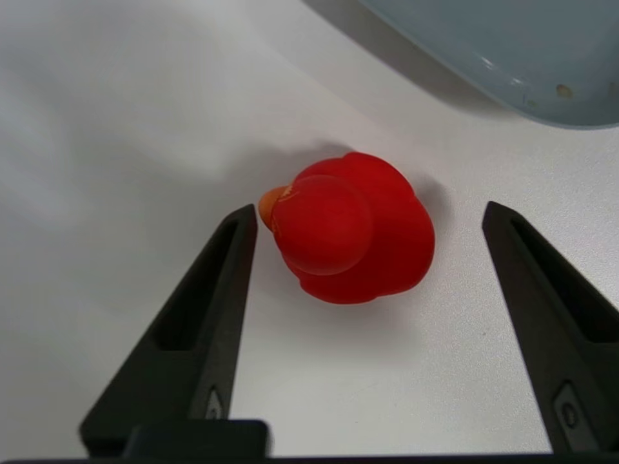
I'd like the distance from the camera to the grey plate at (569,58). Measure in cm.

13.3 cm

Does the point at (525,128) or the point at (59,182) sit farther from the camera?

the point at (59,182)

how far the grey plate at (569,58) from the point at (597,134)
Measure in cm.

2.8 cm

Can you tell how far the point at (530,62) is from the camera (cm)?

13.5 cm

